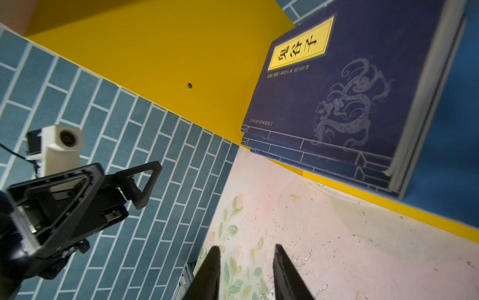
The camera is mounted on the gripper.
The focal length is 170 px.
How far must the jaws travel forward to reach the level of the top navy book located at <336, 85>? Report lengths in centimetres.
9.5 cm
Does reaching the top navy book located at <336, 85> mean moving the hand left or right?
right
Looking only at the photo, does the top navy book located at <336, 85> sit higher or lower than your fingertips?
higher
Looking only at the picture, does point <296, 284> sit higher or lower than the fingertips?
lower
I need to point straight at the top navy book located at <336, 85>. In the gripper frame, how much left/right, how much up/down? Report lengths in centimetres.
8.2 cm right / 7.2 cm up
